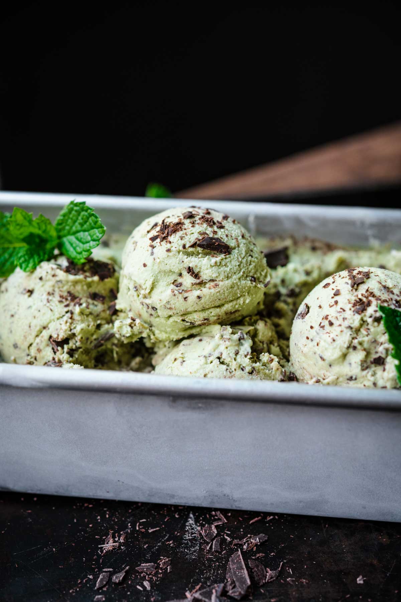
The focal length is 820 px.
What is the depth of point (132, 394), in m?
0.249
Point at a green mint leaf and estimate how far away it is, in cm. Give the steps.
Pixel: (78, 231)
Edge pixels: (77, 263), (80, 201)
Span in the image = sqrt((80 - 77)^2 + (263 - 201)^2) = 62 px
Real span: about 2.2 cm
Distance = focal length * real span / span in the image = 820 * 2.2 / 62 = 29.1 cm
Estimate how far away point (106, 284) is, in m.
0.305
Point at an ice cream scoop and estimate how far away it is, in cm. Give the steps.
Pixel: (188, 273)
Edge pixels: (119, 296), (261, 252)
Span in the image = sqrt((261 - 119)^2 + (296 - 252)^2) = 149 px
Real span: about 5.1 cm
Distance = focal length * real span / span in the image = 820 * 5.1 / 149 = 28.1 cm
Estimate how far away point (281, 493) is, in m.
0.267
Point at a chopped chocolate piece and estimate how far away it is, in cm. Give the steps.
Pixel: (240, 573)
Edge pixels: (235, 552), (245, 594)
Span in the image = sqrt((245 - 235)^2 + (594 - 552)^2) = 43 px
Real span: about 1.3 cm
Distance = focal length * real span / span in the image = 820 * 1.3 / 43 = 24.8 cm
